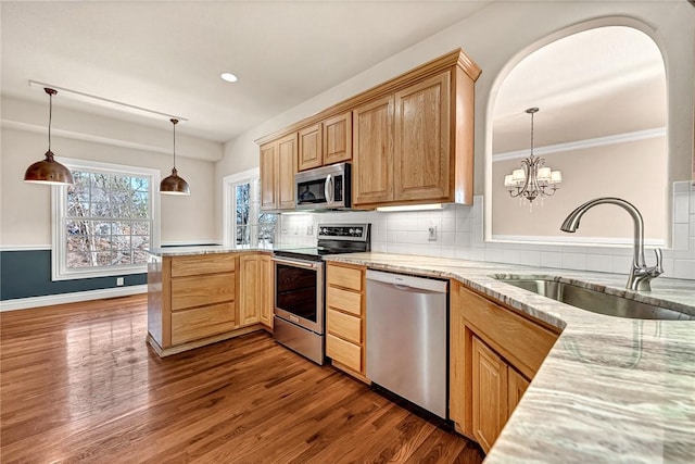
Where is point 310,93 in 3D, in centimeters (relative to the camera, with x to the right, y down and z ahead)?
(-44, -163, 343)

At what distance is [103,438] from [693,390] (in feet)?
7.67

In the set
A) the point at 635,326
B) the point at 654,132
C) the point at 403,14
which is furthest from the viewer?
the point at 654,132

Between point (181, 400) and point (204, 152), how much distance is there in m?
4.36

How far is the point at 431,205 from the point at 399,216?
0.47 m

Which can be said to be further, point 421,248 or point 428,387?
point 421,248

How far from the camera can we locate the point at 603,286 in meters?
1.27

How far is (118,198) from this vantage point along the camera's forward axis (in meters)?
4.69

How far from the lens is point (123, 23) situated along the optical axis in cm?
223

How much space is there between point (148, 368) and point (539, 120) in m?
5.33

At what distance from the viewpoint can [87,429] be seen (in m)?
1.64

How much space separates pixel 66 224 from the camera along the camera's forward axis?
4.24m

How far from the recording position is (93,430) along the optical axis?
5.34 ft

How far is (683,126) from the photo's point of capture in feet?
4.58

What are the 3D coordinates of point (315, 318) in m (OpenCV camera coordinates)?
(-0.27, 0.73, 2.43)

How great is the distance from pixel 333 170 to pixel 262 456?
205cm

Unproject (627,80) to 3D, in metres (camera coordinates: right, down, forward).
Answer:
(2.85, -1.54, 2.95)

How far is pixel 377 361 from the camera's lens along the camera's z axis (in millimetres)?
2000

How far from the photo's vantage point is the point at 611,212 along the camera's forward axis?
4707 millimetres

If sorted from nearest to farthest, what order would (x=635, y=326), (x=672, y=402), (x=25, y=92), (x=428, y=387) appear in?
(x=672, y=402) < (x=635, y=326) < (x=428, y=387) < (x=25, y=92)

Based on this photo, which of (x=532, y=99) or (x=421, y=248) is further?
(x=532, y=99)

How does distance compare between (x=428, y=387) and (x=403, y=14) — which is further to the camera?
(x=403, y=14)

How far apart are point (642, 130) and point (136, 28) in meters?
6.45
